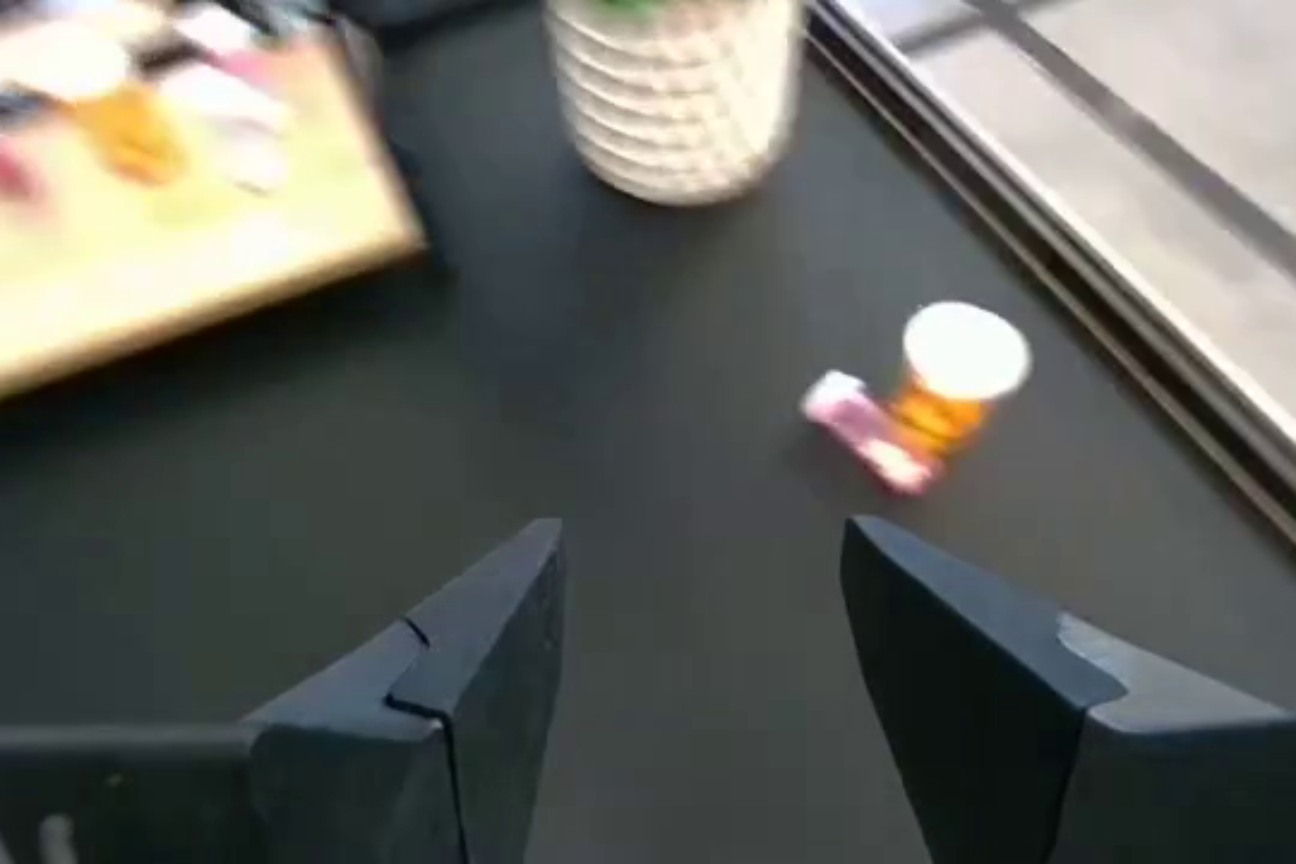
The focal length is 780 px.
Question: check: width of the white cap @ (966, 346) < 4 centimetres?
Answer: no

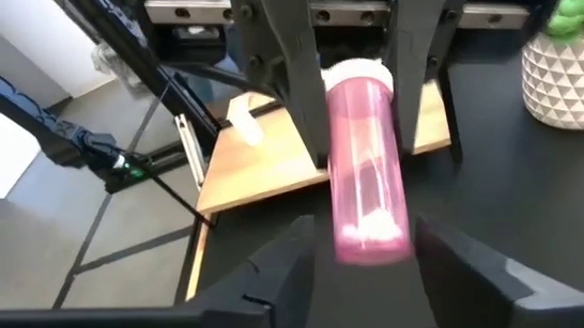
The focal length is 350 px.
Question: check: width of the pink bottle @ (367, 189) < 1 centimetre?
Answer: no

